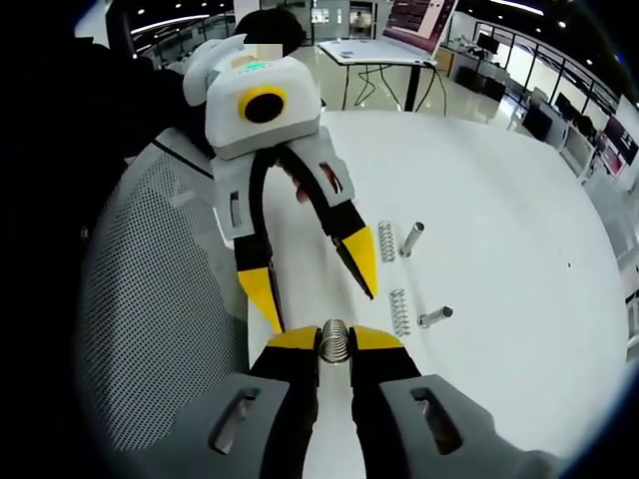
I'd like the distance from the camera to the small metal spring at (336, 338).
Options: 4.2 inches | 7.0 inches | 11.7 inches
4.2 inches

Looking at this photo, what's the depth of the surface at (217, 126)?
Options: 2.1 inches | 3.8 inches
3.8 inches

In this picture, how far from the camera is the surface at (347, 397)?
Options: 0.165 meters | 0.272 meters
0.165 meters

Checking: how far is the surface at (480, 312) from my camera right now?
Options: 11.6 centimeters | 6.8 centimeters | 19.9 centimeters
19.9 centimeters

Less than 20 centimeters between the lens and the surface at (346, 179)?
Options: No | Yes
Yes

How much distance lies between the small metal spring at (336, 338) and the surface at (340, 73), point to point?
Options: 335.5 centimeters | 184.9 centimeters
335.5 centimeters

